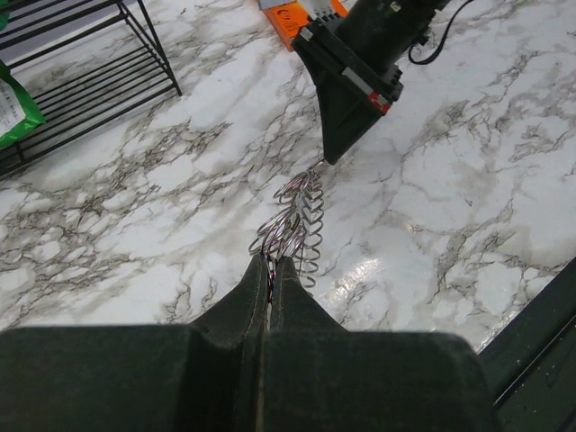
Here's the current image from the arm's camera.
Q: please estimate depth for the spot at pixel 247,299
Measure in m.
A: 0.096 m
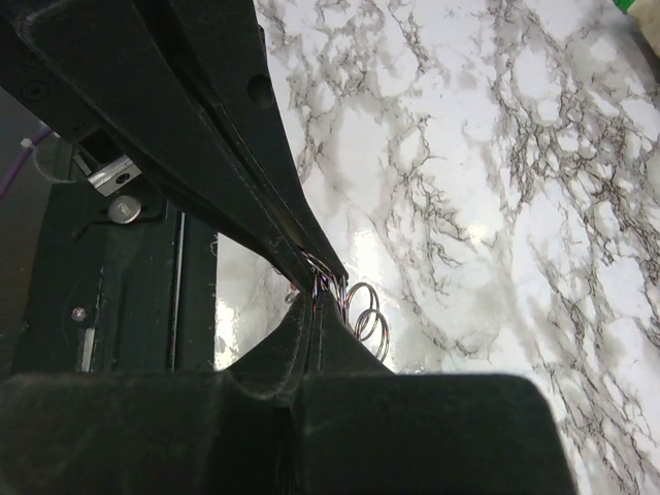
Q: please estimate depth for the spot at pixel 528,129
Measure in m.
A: 0.424 m
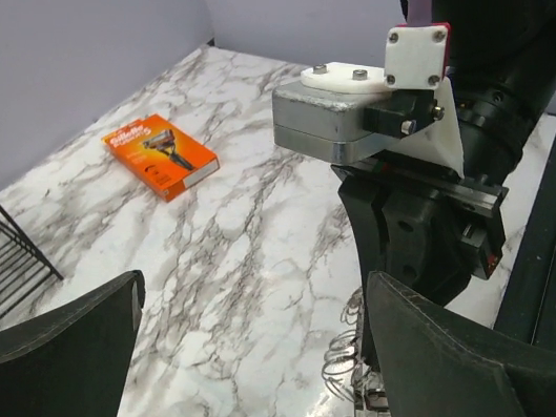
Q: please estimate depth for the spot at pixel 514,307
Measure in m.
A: 0.424 m
